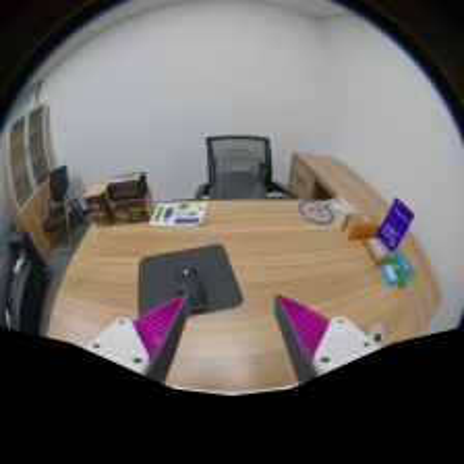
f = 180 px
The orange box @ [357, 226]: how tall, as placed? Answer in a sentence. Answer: The orange box @ [357, 226] rises 8.0 cm from the tabletop.
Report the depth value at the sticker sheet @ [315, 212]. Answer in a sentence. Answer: The z-distance from the camera to the sticker sheet @ [315, 212] is 68.7 cm.
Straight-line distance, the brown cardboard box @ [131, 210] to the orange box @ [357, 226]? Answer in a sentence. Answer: A string stretched from the brown cardboard box @ [131, 210] to the orange box @ [357, 226] would measure 79.8 cm.
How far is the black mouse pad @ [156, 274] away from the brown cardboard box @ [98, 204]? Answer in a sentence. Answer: A string stretched from the black mouse pad @ [156, 274] to the brown cardboard box @ [98, 204] would measure 35.7 cm.
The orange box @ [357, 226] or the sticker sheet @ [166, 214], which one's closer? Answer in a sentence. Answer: In the comparison between the sticker sheet @ [166, 214] and the orange box @ [357, 226], the closer to the camera is the orange box.
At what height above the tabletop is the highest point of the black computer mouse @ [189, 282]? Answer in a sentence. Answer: Measured up from the tabletop, the highest point of the black computer mouse @ [189, 282] is at 4.2 cm.
